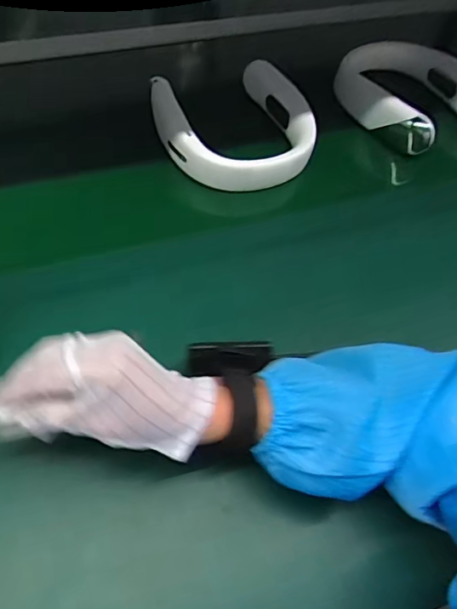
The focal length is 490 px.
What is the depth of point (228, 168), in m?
0.584
